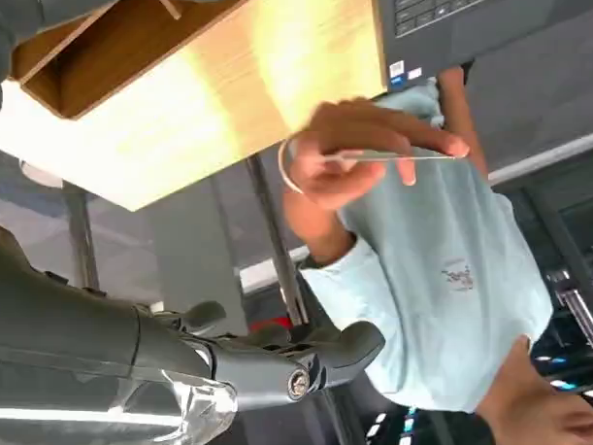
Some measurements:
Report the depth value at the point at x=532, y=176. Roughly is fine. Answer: approximately 3.38 metres
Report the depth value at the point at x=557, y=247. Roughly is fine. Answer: approximately 3.24 metres
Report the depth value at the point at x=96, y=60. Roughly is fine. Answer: approximately 0.25 metres
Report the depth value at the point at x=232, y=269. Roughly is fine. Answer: approximately 1.09 metres
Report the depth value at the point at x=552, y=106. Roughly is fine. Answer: approximately 2.47 metres
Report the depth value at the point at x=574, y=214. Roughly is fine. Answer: approximately 3.30 metres
